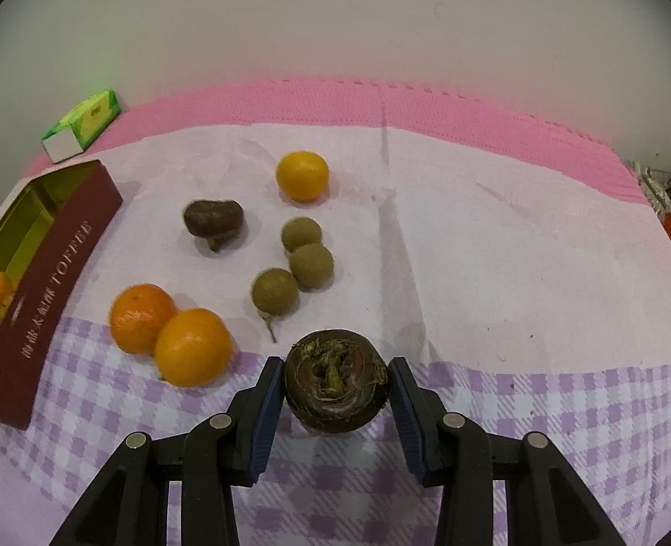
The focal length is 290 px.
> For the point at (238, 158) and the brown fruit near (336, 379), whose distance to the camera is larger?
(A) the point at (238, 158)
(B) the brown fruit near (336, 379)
(A) the point at (238, 158)
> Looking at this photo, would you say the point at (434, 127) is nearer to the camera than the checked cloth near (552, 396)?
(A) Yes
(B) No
(B) No
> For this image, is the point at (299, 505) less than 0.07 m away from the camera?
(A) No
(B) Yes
(A) No
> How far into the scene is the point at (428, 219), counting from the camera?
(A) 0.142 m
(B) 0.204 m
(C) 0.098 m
(B) 0.204 m
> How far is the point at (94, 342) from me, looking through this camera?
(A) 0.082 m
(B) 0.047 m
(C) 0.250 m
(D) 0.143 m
(D) 0.143 m
